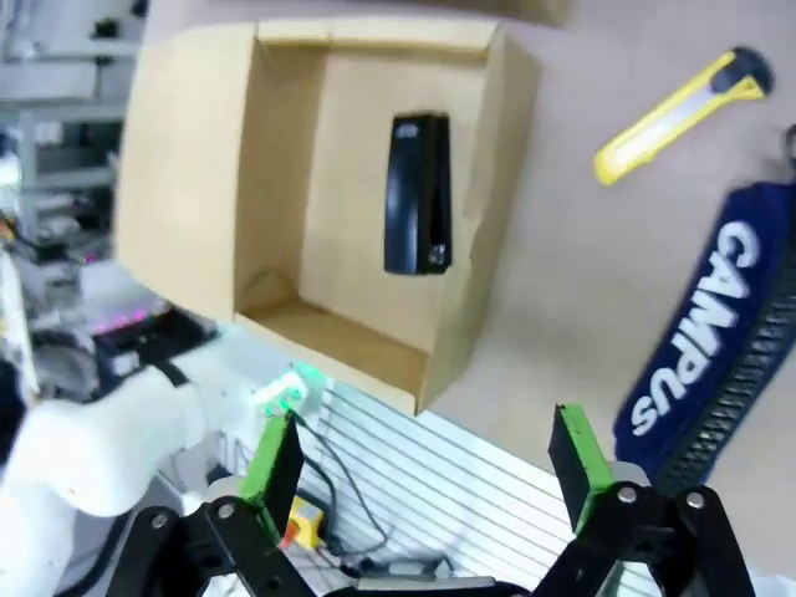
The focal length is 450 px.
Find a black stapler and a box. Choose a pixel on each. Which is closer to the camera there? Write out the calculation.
Black stapler: at (418, 235), depth ~ 29.3 cm
Box: at (253, 180), depth ~ 33.5 cm
Depths: 29.3 < 33.5
Closer: black stapler
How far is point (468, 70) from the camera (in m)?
0.29
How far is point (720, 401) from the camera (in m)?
0.18
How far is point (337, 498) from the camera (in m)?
0.72
